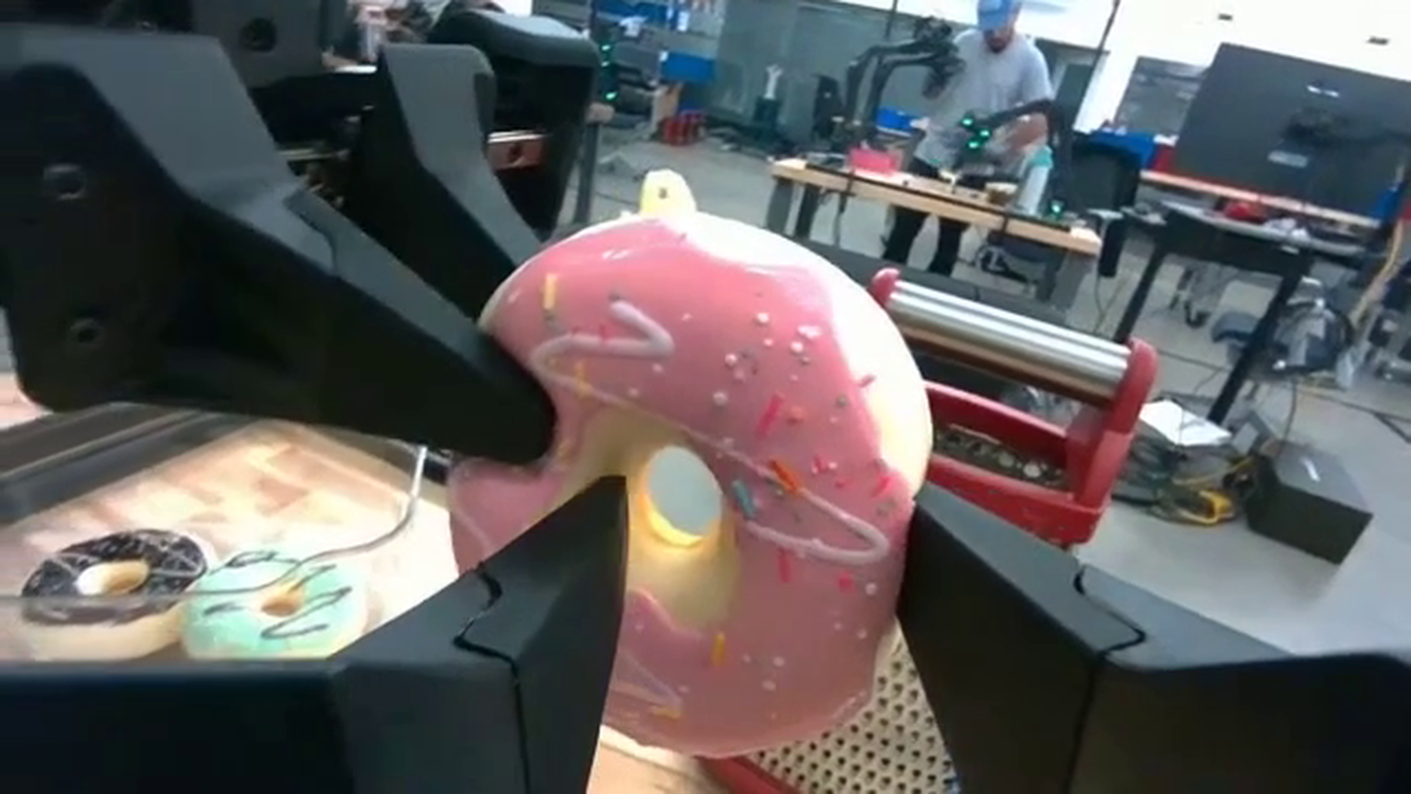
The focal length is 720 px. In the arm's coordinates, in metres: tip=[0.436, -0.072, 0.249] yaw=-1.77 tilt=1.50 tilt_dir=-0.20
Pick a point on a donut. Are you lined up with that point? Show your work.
Donut: at (702, 342)
Where the gripper would land, going straight down: (773, 515)
Offset right in the picture: about -0.015 m
Offset up in the picture: about -0.006 m (measured parallel to the ground, though from here the point appears above the landing spot)
Picture right, in the arm's axes = (cos(yaw), sin(yaw)) = (cos(-1.77), sin(-1.77)) = (-0.198, -0.980)
Picture up, in the arm's axes = (-sin(yaw), cos(yaw)) = (0.980, -0.198)
Move = offset right * picture right + offset up * picture up = -0.015 * (-0.198, -0.980) + (-0.006) * (0.980, -0.198) = (-0.003, 0.016) m
Goal = tip + move = (0.436, -0.072) + (-0.003, 0.016) = (0.433, -0.056) m
Distance to move = sqrt((-0.003)^2 + 0.016^2) = 0.016 m
Lined up (within 0.02 m)? 0.016 < 0.02, so yes
